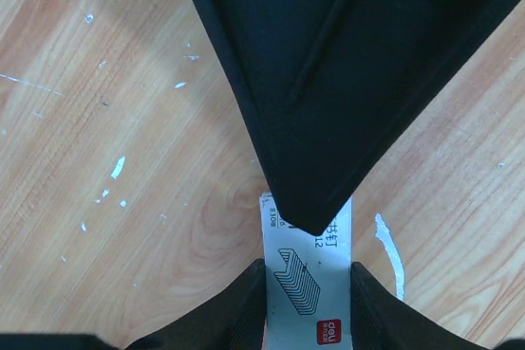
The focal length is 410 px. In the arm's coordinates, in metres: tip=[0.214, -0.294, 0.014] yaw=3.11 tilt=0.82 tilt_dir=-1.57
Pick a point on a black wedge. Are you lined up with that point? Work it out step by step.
Black wedge: pixel (328, 99)
Spot straight below the gripper: (307, 268)
Error right in the image ~ 0.007 m
Error up in the image ~ 0.047 m
Image right, in the arm's axes = (cos(yaw), sin(yaw)) = (cos(3.11), sin(3.11)) = (-1.000, 0.032)
Image up, in the arm's axes = (-sin(yaw), cos(yaw)) = (-0.032, -1.000)
Move = error right * image right + error up * image up = 0.007 * (-1.000, 0.032) + 0.047 * (-0.032, -1.000) = (-0.009, -0.047) m
Goal = tip + move = (0.214, -0.294) + (-0.009, -0.047) = (0.205, -0.341) m
Distance to move = sqrt((-0.009)**2 + (-0.047)**2) = 0.048 m
Lined up (within 0.02 m)? 0.048 >= 0.02, so no
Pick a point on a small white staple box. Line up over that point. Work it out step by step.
Small white staple box: pixel (307, 314)
Spot straight below the gripper: (307, 268)
Error right in the image ~ 0.001 m
Error up in the image ~ -0.013 m
Image right, in the arm's axes = (cos(yaw), sin(yaw)) = (cos(3.11), sin(3.11)) = (-1.000, 0.032)
Image up, in the arm's axes = (-sin(yaw), cos(yaw)) = (-0.032, -1.000)
Move = error right * image right + error up * image up = 0.001 * (-1.000, 0.032) + (-0.013) * (-0.032, -1.000) = (-0.001, 0.013) m
Goal = tip + move = (0.214, -0.294) + (-0.001, 0.013) = (0.213, -0.281) m
Distance to move = sqrt((-0.001)**2 + 0.013**2) = 0.013 m
Lined up to begin with (within 0.02 m)? 0.013 < 0.02, so yes
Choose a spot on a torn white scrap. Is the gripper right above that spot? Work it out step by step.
Torn white scrap: pixel (390, 256)
Spot straight below the gripper: (307, 268)
Error right in the image ~ 0.031 m
Error up in the image ~ 0.005 m
Image right, in the arm's axes = (cos(yaw), sin(yaw)) = (cos(3.11), sin(3.11)) = (-1.000, 0.032)
Image up, in the arm's axes = (-sin(yaw), cos(yaw)) = (-0.032, -1.000)
Move = error right * image right + error up * image up = 0.031 * (-1.000, 0.032) + 0.005 * (-0.032, -1.000) = (-0.031, -0.004) m
Goal = tip + move = (0.214, -0.294) + (-0.031, -0.004) = (0.183, -0.298) m
Distance to move = sqrt((-0.031)**2 + (-0.004)**2) = 0.031 m
Lined up (within 0.02 m)? 0.031 >= 0.02, so no
